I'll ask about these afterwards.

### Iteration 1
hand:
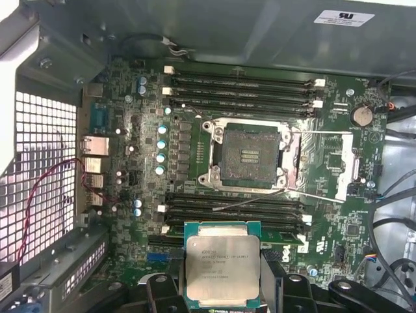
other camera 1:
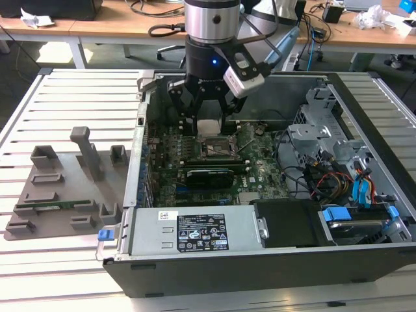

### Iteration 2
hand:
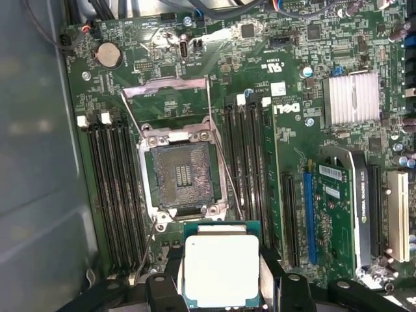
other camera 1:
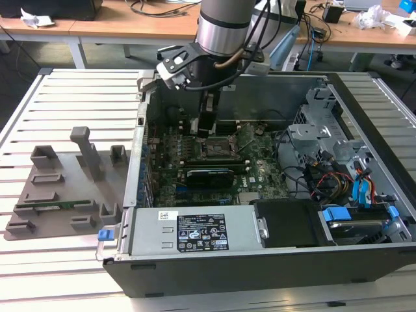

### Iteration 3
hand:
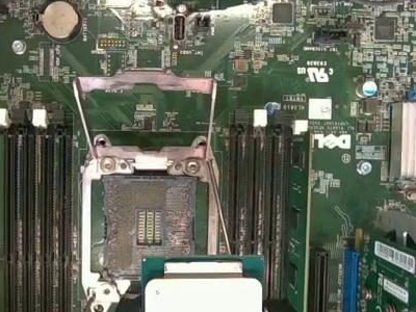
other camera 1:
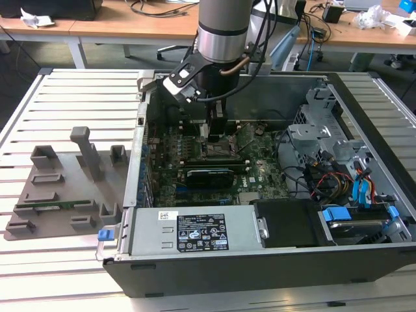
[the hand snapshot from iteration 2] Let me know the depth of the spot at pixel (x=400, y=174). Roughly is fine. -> 0.23 meters
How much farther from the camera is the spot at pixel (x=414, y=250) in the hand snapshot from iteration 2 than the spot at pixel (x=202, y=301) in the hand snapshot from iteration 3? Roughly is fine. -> 0.11 meters
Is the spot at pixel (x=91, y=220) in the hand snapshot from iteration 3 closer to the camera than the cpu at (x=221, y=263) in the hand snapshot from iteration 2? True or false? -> false
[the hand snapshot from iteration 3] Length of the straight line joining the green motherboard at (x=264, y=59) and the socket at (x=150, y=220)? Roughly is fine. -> 0.11 meters
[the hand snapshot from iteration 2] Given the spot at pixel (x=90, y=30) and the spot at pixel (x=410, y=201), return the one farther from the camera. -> the spot at pixel (x=410, y=201)
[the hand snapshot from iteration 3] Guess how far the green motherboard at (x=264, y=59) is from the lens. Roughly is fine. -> 0.23 meters
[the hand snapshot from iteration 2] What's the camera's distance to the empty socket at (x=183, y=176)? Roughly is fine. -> 0.24 meters
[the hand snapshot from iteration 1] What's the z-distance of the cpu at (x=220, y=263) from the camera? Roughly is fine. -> 0.15 meters
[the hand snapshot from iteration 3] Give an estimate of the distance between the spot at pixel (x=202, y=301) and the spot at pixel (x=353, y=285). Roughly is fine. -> 0.12 meters
